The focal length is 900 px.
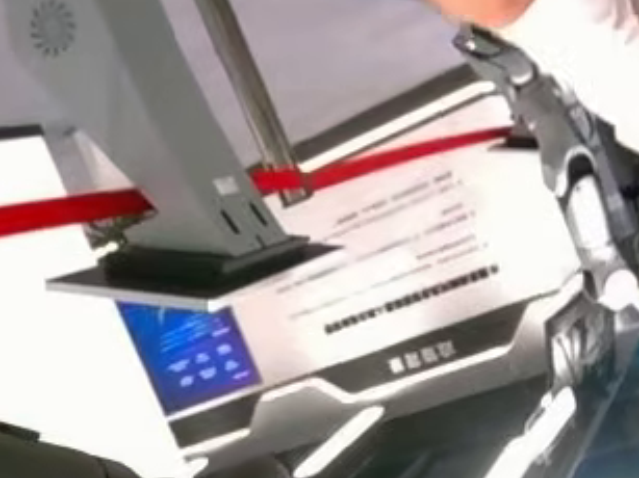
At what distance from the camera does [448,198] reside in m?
8.044

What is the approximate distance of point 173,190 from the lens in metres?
1.549

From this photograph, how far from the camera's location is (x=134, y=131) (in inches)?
61.46

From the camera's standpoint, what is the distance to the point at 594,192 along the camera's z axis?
2066mm

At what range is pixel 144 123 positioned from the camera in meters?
1.546
